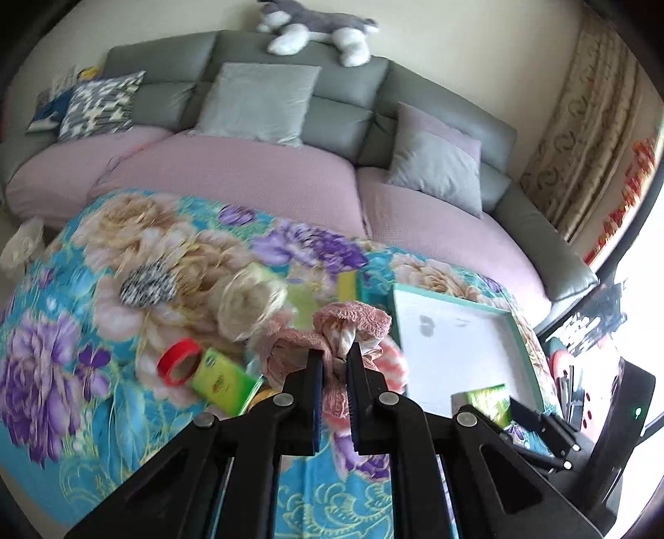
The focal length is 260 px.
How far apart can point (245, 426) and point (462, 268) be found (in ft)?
1.962

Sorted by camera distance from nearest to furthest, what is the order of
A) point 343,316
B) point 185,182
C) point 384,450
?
point 384,450 → point 343,316 → point 185,182

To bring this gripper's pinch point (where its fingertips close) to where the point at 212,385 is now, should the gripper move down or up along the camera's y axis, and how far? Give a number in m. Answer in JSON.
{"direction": "down", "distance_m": 0.062}

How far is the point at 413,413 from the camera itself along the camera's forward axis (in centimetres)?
6.6

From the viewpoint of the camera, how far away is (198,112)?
2.504 ft

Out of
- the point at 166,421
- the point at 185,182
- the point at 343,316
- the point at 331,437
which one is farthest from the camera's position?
the point at 185,182

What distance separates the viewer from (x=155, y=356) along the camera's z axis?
232mm

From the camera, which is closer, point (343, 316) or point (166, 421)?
point (343, 316)

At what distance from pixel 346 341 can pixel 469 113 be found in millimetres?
1263

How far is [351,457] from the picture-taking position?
0.744ft

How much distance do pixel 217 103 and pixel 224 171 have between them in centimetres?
39.0

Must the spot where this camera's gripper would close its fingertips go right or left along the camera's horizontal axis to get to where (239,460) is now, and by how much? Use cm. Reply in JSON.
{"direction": "left", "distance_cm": 2.2}

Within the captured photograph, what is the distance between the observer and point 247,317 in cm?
24.9

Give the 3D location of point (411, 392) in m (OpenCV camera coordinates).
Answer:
(0.103, 0.137, 0.296)

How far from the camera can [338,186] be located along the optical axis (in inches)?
25.80

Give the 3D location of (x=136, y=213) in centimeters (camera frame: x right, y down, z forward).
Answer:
(-35.6, -13.2, 35.4)

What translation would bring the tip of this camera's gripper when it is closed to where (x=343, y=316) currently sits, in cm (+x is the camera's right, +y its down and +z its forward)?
(0.6, -1.9, -0.6)

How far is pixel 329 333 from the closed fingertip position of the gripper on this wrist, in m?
0.014

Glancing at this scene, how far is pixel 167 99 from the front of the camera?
70.0 centimetres

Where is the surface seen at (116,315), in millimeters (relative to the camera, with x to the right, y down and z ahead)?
(-271, 38, 236)

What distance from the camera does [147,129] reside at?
0.697 m

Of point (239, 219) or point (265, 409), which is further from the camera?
point (239, 219)

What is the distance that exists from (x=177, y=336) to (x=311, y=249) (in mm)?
258

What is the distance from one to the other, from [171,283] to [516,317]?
66.2 centimetres

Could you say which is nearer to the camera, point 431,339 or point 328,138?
point 431,339

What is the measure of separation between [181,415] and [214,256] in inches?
9.15

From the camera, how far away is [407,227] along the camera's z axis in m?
0.611
